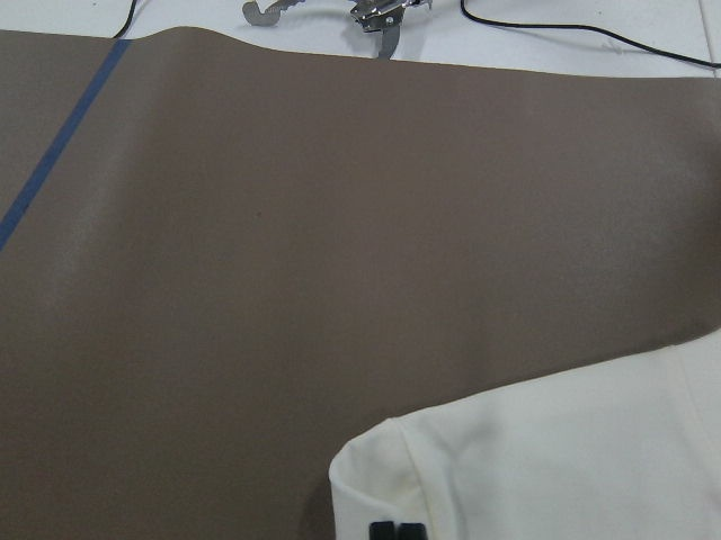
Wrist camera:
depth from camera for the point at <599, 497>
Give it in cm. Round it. Roughly 18 centimeters.
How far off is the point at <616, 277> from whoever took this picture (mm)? Roughly 221 millimeters.
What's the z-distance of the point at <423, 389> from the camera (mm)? Its depth is about 202 millimeters.
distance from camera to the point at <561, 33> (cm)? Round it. Somewhere near 46 centimeters.
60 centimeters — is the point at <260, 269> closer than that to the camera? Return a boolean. True
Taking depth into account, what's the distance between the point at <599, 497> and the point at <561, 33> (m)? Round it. roughly 0.41 meters
